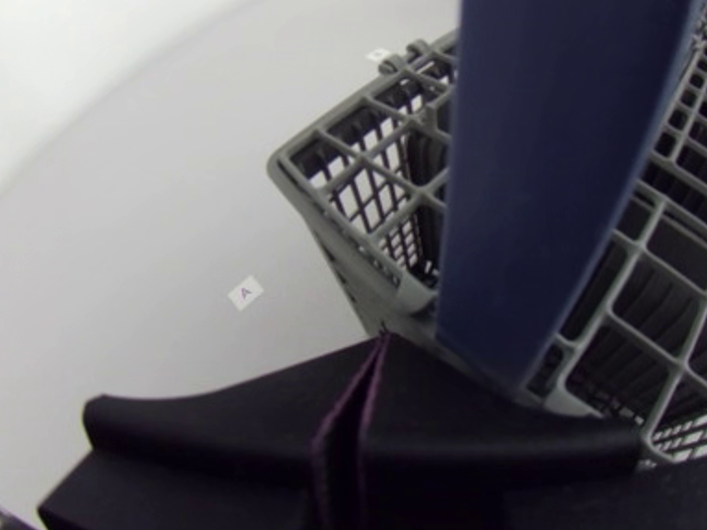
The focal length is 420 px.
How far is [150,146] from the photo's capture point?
1.090 feet

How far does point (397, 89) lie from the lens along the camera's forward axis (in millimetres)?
148

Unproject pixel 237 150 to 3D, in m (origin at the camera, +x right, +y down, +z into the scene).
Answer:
(-0.090, -0.085, 0.300)

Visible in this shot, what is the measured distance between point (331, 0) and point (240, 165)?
10.65 inches

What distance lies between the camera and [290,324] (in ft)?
0.717

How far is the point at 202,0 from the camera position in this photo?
1.439ft

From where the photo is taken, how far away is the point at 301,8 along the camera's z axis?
421 mm

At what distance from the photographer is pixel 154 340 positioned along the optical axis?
23.0 centimetres

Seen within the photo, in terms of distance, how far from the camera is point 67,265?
11.11 inches

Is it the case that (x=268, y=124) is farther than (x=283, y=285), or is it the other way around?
(x=268, y=124)

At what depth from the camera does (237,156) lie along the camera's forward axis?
11.71 inches

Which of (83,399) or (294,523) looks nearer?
(294,523)

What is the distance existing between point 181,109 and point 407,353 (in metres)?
0.354

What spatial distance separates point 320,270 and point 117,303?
0.477 feet

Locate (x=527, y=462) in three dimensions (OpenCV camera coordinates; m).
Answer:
(0.017, 0.020, 0.036)

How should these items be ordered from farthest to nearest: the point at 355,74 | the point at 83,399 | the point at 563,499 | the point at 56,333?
the point at 355,74
the point at 56,333
the point at 83,399
the point at 563,499

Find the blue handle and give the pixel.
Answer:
[573, 137]

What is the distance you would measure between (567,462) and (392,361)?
0.169 feet
